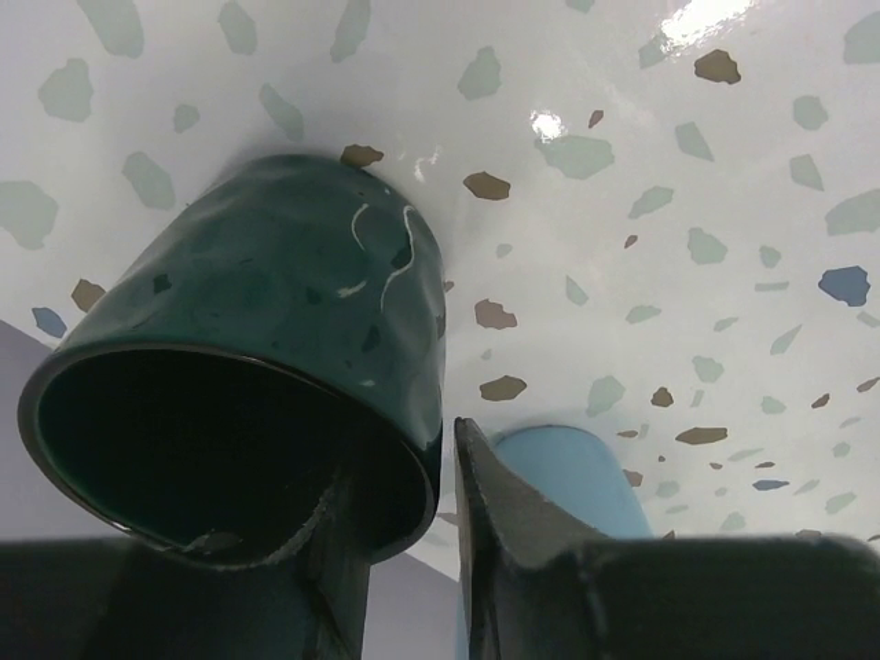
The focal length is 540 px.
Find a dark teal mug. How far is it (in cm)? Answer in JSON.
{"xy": [261, 358], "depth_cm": 9.0}
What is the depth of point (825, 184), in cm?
15.1
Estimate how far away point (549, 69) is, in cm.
13.5
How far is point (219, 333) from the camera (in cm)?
9.1
